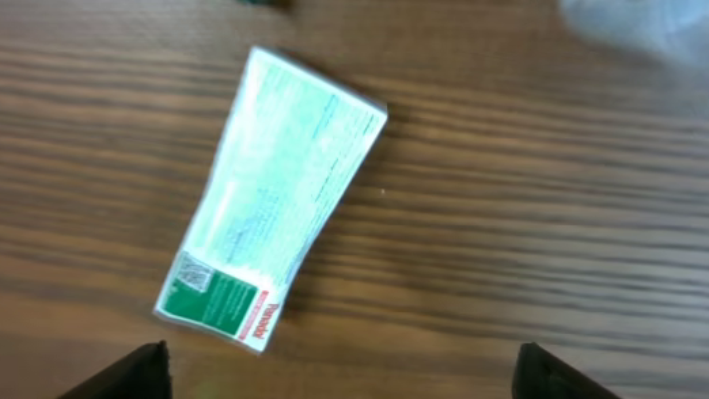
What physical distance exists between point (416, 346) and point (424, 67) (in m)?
0.135

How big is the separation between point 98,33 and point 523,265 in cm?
20.1

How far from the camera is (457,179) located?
0.607 ft

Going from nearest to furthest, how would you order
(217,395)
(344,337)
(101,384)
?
(101,384), (344,337), (217,395)

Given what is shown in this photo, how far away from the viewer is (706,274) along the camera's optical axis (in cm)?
19.8

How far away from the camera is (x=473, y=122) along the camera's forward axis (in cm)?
17.6

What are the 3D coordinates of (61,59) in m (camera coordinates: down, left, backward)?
(-0.056, 0.116, -0.172)

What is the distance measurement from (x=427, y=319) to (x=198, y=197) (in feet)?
0.398

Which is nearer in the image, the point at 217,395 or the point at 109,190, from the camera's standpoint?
the point at 109,190

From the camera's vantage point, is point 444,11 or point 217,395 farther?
point 217,395

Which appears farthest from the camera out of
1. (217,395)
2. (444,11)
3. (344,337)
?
(217,395)

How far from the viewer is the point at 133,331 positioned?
8.85 inches

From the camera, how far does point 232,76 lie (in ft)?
0.566

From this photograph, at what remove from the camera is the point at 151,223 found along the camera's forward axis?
0.655 ft

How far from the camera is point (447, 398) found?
0.233 meters

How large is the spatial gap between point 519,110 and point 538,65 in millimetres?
17

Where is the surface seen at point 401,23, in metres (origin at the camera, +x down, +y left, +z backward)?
(-0.064, -0.017, -0.163)

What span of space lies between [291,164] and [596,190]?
127 millimetres

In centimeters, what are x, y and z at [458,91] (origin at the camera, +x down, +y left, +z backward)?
(-4.1, -4.0, -17.1)

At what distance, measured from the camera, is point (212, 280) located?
173 mm

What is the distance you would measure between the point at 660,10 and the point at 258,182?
0.507 ft

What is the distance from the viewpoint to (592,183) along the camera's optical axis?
18.3 centimetres

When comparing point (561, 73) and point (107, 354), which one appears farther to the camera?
point (107, 354)
